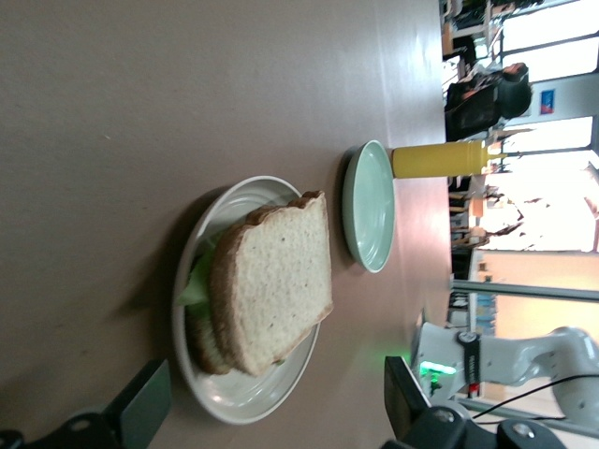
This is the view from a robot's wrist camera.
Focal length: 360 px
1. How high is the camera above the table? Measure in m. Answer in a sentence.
The camera is at 0.195 metres.
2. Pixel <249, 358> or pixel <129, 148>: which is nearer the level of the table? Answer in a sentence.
Pixel <129, 148> is lower.
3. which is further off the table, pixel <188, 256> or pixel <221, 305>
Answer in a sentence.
Pixel <221, 305> is higher.
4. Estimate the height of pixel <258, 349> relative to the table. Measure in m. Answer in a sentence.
It's 0.061 metres up.
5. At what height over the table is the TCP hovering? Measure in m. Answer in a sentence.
I'd estimate 0.107 metres.
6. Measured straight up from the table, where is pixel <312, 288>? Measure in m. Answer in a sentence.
It's 0.062 metres up.
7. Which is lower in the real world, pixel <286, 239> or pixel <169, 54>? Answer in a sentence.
It's pixel <169, 54>.
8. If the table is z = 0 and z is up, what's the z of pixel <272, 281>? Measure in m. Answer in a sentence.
Its height is 0.062 metres.
